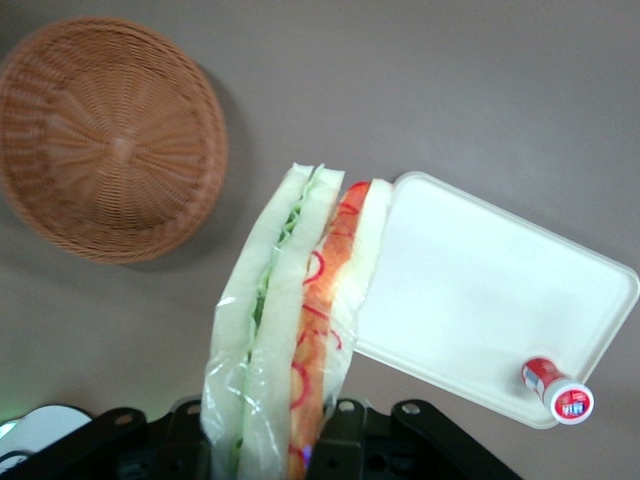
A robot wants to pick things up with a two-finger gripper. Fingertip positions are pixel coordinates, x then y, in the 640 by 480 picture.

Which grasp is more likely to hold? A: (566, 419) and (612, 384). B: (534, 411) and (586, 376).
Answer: B

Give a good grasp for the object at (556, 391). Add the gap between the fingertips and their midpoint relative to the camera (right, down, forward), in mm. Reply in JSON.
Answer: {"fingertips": [[536, 409], [579, 371]], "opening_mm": 78, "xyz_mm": [324, 201, 532]}

